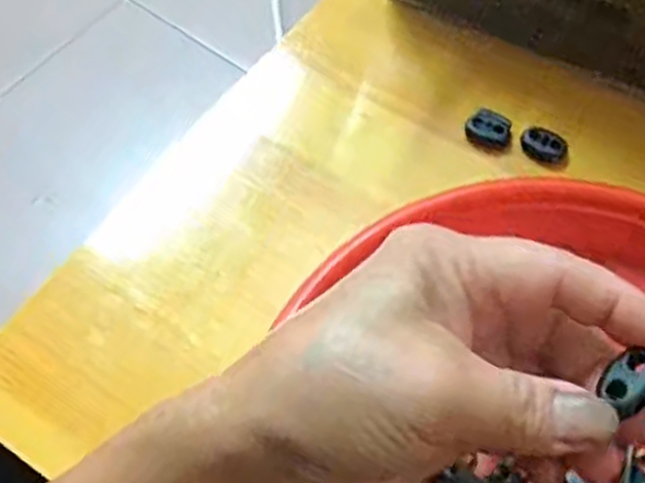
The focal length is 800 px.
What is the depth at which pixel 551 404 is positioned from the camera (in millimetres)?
217

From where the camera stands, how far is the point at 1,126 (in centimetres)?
113.8

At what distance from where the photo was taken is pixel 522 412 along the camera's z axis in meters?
0.212

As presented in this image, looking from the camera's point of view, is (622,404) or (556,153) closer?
(622,404)

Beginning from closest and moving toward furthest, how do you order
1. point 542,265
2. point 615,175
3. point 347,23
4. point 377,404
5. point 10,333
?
point 377,404
point 542,265
point 10,333
point 615,175
point 347,23

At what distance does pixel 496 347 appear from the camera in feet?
0.806

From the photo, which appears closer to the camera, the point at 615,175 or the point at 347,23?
the point at 615,175

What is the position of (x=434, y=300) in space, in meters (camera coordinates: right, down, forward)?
(0.031, 0.016, 0.219)

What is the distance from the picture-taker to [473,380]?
20.7cm

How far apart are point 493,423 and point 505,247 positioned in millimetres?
50

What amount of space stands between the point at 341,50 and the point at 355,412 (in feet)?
0.875

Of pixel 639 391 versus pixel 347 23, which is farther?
pixel 347 23

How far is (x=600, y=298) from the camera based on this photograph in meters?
0.222

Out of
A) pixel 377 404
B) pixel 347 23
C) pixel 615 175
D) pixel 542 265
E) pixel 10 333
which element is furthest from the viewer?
pixel 347 23

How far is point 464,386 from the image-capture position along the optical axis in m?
0.204

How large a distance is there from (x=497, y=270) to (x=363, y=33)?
0.240 meters

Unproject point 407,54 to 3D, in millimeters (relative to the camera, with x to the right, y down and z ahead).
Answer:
(46, -100, 429)

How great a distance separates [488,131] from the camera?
0.371m

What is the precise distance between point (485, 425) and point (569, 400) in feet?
0.095

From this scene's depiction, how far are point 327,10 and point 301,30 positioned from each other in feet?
0.061

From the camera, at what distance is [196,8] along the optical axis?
131.0 cm

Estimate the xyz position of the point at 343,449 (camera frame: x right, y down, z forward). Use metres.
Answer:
(0.006, 0.056, 0.214)
